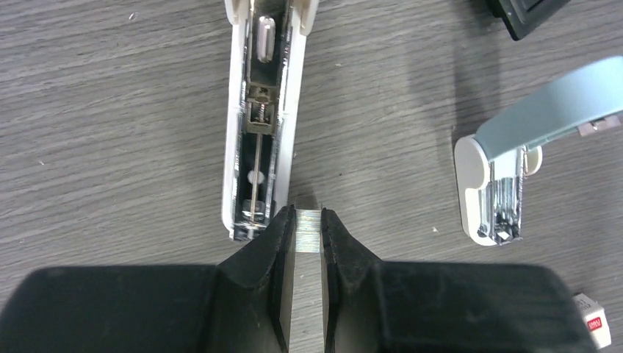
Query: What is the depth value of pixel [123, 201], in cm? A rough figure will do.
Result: 15 centimetres.
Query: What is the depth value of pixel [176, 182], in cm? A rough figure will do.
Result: 15 centimetres.
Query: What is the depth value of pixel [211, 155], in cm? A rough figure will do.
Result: 15 centimetres.
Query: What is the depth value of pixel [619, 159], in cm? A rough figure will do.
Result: 17 centimetres.
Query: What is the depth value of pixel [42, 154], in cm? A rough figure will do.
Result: 14 centimetres.
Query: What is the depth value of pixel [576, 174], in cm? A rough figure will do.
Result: 17 centimetres.
